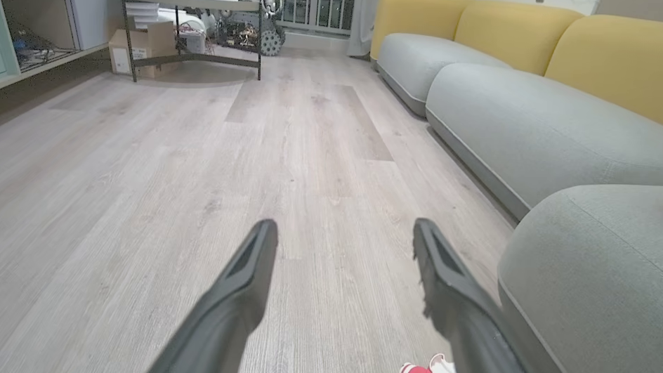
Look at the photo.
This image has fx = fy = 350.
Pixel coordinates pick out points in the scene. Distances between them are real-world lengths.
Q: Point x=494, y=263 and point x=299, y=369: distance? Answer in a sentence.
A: Measured in 3D, the distance from point x=494, y=263 to point x=299, y=369 is 58 cm.
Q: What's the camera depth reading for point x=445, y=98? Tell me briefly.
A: From the lens, point x=445, y=98 is about 154 cm away.
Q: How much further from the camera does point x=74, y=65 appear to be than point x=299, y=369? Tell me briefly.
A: The extra depth of point x=74, y=65 over point x=299, y=369 is 145 cm.
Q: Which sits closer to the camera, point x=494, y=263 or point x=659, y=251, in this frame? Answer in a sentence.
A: Between point x=494, y=263 and point x=659, y=251, the one more in the foreground is point x=659, y=251.
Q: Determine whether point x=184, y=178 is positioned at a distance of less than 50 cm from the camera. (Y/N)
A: N
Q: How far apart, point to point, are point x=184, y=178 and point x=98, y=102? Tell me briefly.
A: The estimated distance from point x=98, y=102 to point x=184, y=178 is 84 cm.
